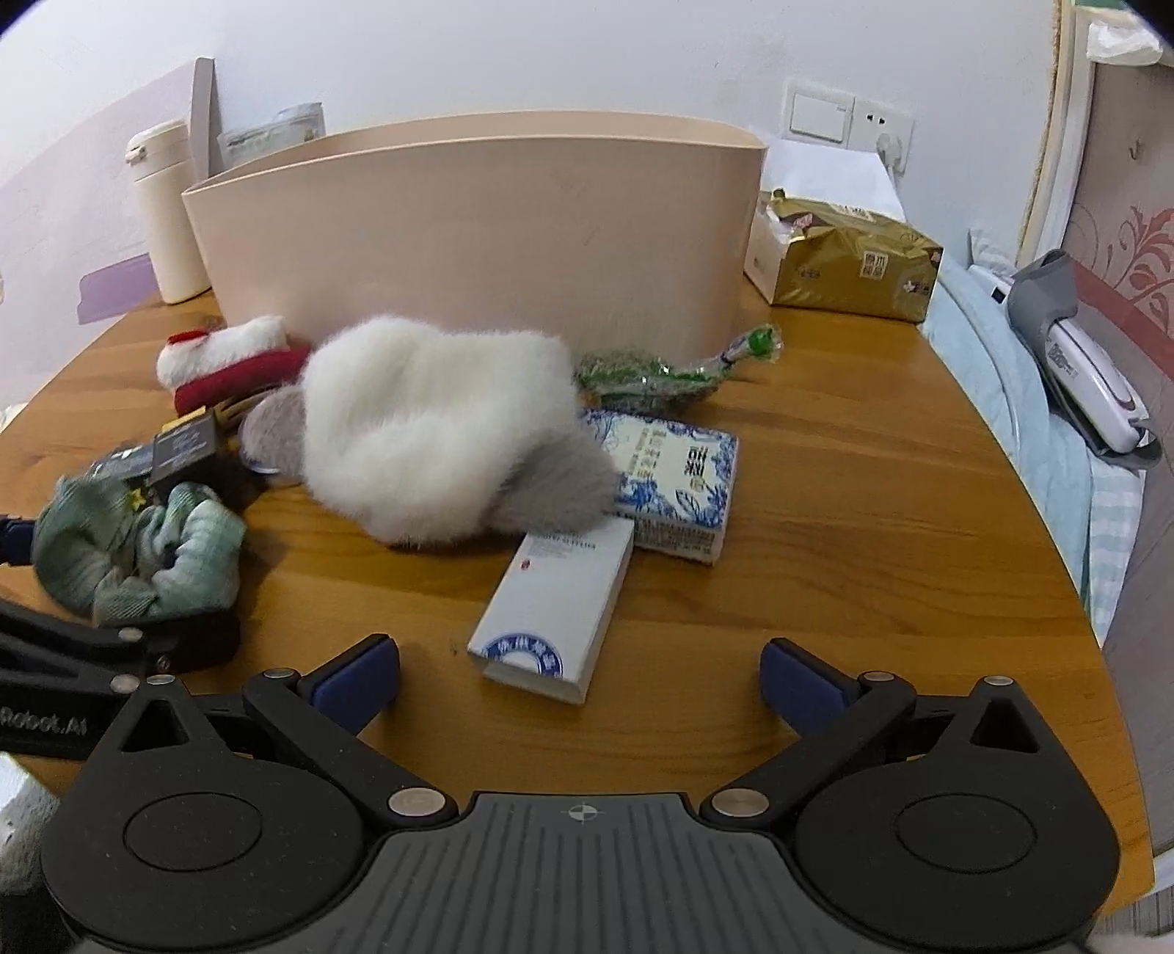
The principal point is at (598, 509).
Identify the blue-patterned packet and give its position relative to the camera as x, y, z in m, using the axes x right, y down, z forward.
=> (0.032, -0.016, 0.179)
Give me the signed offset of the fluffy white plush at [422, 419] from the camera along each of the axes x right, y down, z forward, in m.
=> (-0.050, -0.030, 0.166)
